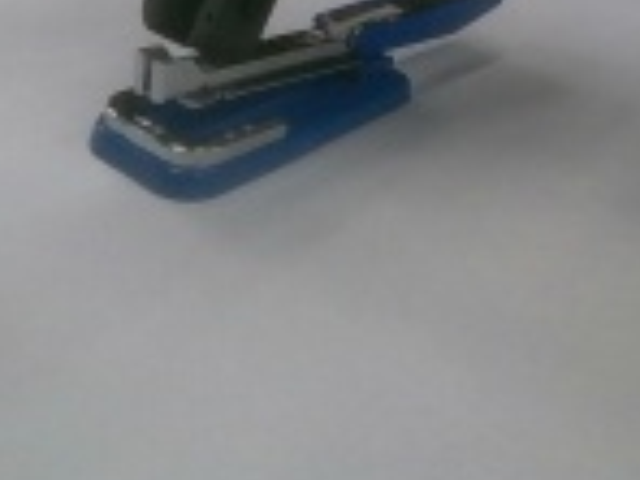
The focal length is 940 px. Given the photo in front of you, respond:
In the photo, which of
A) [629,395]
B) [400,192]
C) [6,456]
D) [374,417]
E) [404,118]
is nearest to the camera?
[6,456]

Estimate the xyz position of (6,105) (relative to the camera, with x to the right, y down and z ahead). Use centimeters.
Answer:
(-11.8, -5.0, 34.5)

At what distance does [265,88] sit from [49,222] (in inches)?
3.68

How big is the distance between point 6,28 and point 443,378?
0.26 m

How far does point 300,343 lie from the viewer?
10.08 inches

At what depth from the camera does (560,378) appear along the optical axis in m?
0.26

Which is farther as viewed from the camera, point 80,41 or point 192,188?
point 80,41

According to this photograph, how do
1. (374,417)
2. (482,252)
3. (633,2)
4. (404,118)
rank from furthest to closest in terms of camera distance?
(633,2) → (404,118) → (482,252) → (374,417)

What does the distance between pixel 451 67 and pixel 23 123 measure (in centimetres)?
19.9

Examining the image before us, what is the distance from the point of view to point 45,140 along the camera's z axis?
328 mm

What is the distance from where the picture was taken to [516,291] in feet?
0.95

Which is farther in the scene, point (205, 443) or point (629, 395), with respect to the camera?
point (629, 395)

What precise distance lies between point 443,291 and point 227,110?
0.323ft

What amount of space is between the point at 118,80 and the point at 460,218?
150 mm

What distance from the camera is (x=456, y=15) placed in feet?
1.37

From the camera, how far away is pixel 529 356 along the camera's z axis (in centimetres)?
26.5

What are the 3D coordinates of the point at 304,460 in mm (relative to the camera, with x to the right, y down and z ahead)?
(-4, 50, 222)

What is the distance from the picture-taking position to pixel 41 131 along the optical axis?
1.093ft

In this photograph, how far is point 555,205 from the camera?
13.32 inches

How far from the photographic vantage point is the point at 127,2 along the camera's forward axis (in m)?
0.45

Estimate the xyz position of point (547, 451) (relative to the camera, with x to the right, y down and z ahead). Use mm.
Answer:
(55, 51, 236)

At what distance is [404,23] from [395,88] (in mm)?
30

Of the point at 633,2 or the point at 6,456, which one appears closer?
the point at 6,456
